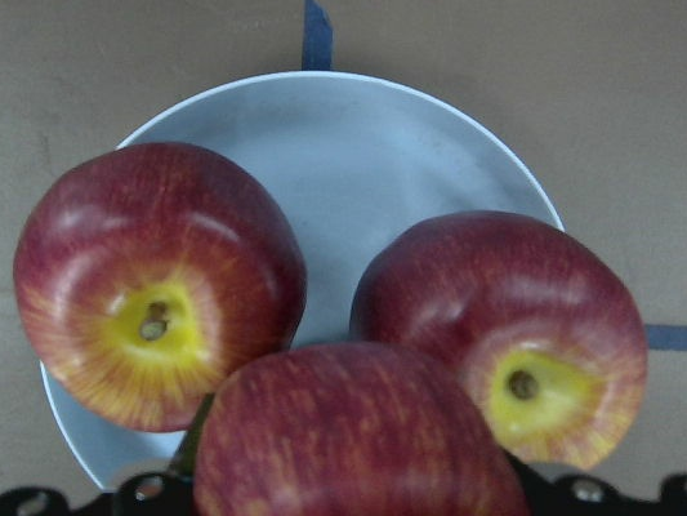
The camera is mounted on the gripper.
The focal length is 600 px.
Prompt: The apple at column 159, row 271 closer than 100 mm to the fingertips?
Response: Yes

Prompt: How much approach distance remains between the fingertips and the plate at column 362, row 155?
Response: 48 mm

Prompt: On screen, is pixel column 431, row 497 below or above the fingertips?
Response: Below

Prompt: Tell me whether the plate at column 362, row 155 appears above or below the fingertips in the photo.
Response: Above

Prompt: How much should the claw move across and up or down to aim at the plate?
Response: Right by 15 mm and up by 70 mm

